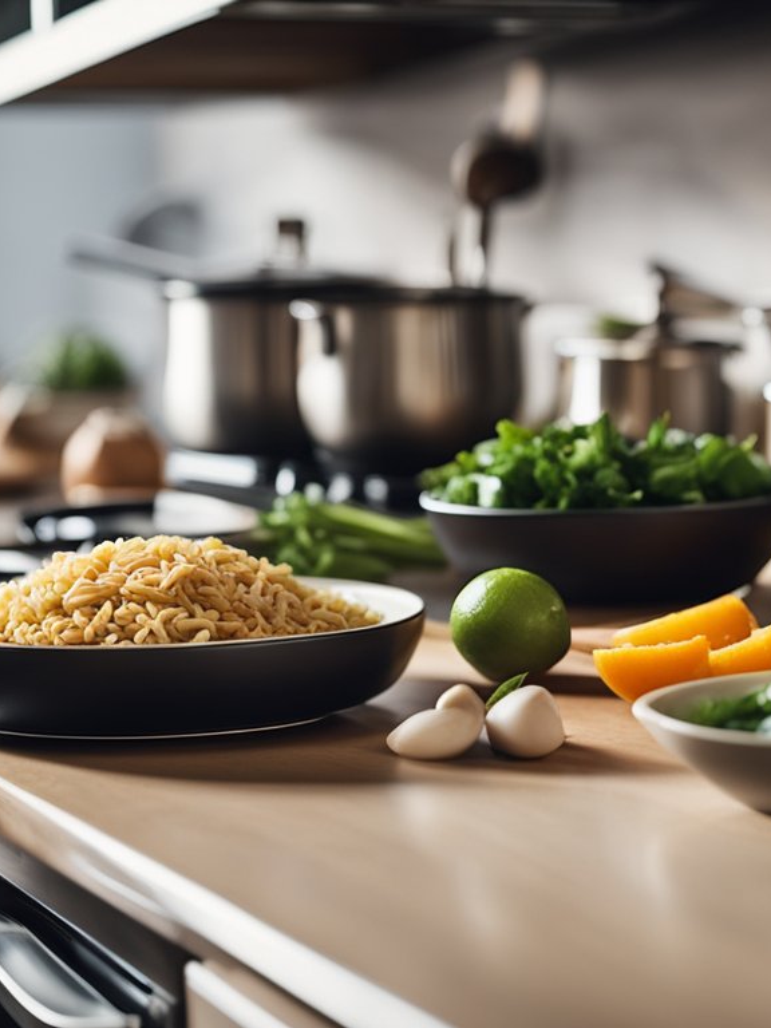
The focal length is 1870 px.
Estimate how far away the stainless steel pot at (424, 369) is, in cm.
205.5
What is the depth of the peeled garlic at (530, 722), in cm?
105.5
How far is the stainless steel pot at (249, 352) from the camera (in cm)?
232.4
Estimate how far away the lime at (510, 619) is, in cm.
121.3
